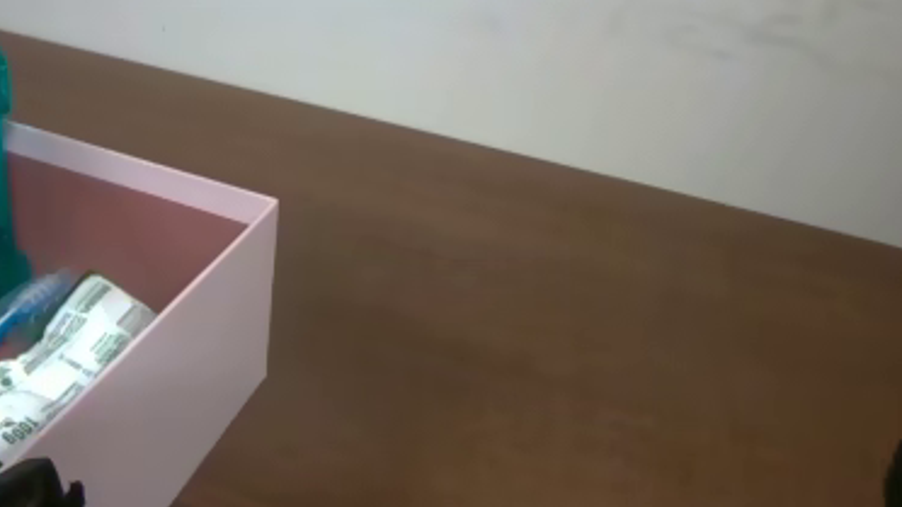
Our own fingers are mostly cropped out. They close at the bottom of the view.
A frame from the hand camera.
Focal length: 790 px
> Still short of the blue toothbrush after the jaws advance 500 millimeters straight ahead? Return a boolean.
false
> Before grasping the blue toothbrush, does the gripper need to go left? Return a boolean.
true
